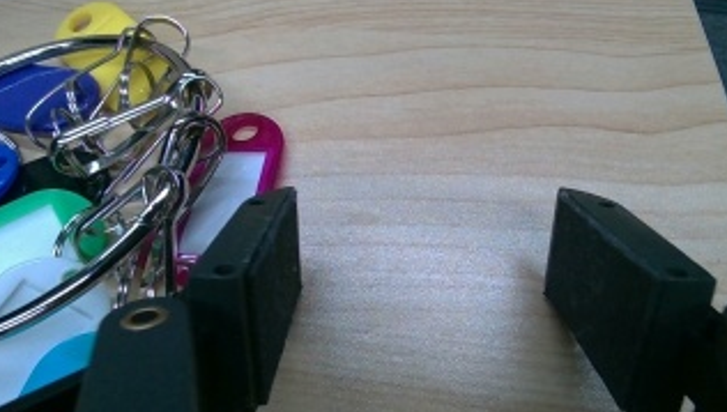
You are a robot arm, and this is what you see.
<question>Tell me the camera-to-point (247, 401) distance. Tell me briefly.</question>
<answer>About 2.8 inches from the camera.</answer>
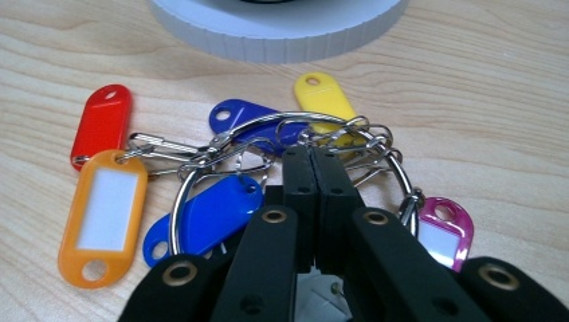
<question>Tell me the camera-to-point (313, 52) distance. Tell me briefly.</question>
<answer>About 5.7 inches from the camera.</answer>
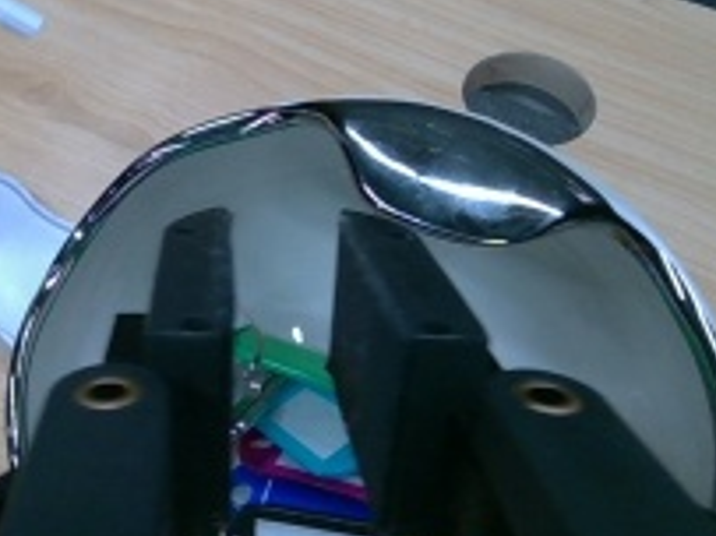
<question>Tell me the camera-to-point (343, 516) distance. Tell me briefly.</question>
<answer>About 6.9 inches from the camera.</answer>
